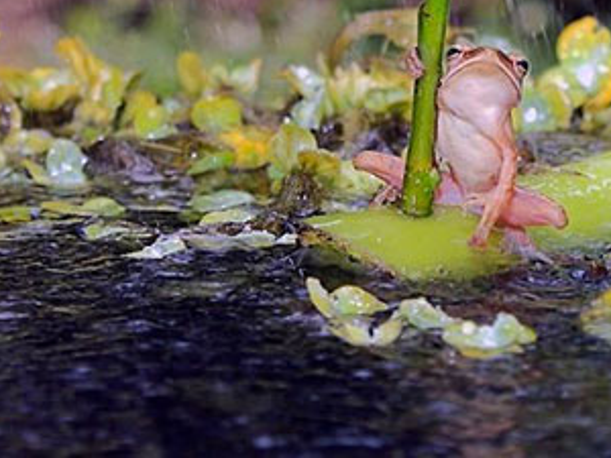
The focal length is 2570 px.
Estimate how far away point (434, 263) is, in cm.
50.6
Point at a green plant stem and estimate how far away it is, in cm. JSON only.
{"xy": [440, 7], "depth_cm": 48.4}
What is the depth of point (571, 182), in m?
0.569
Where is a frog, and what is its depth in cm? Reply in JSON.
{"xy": [477, 147], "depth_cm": 50.6}
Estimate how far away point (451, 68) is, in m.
0.505
